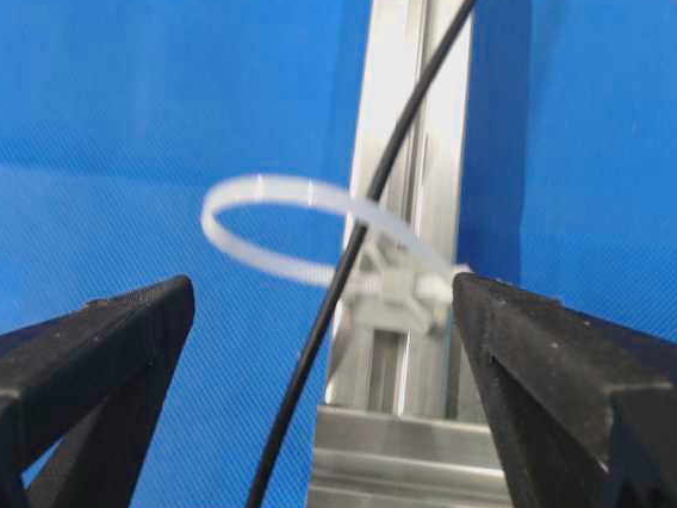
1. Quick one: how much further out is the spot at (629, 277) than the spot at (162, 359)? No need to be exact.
86 mm
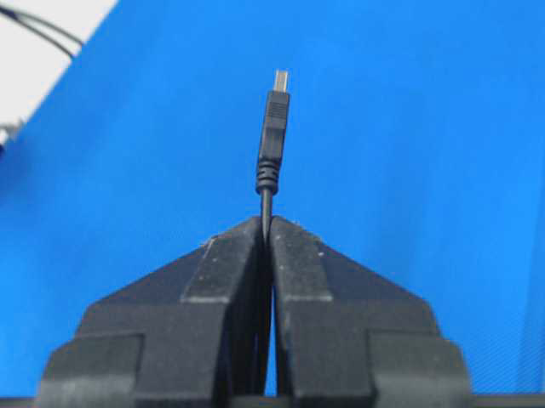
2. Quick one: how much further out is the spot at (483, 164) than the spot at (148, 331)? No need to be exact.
196 mm
